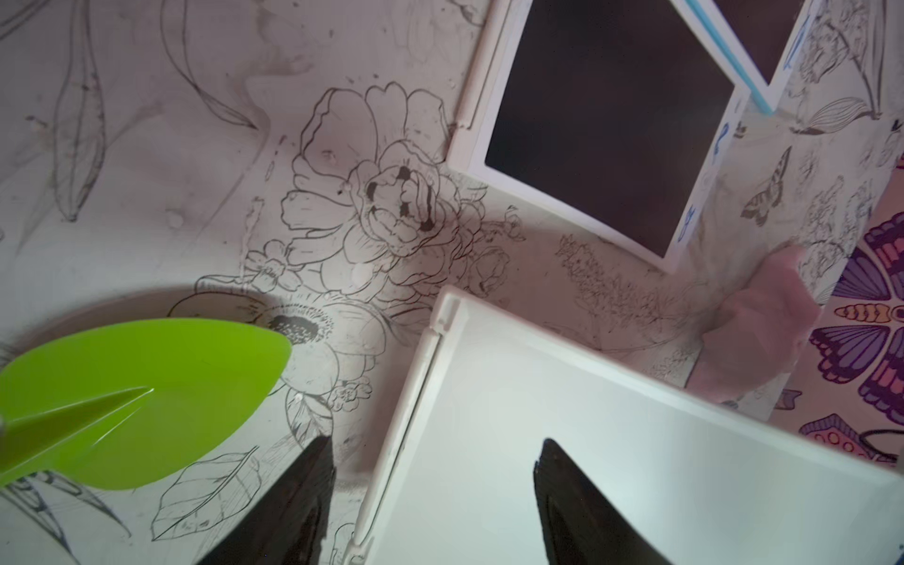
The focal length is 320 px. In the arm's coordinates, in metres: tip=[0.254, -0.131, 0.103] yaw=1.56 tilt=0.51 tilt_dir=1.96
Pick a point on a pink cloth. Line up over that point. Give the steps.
Pink cloth: pixel (762, 333)
Going straight down, the gripper lands at: (359, 329)
Offset right in the image ≈ 0.388 m
Offset up in the image ≈ -0.066 m
Image right, in the arm's axes = (cos(yaw), sin(yaw)) = (cos(1.56), sin(1.56)) = (0.011, 1.000)
Image up, in the arm's axes = (-sin(yaw), cos(yaw)) = (-1.000, 0.011)
Move = offset right × image right + offset up × image up = 0.388 × (0.011, 1.000) + (-0.066) × (-1.000, 0.011) = (0.070, 0.387) m
Target = tip + move = (0.254, -0.131) + (0.070, 0.387) = (0.324, 0.256) m
Length of the move = √(0.070² + 0.387²) = 0.393 m
Already lined up (within 0.02 m)? 0.393 ≥ 0.02, so no
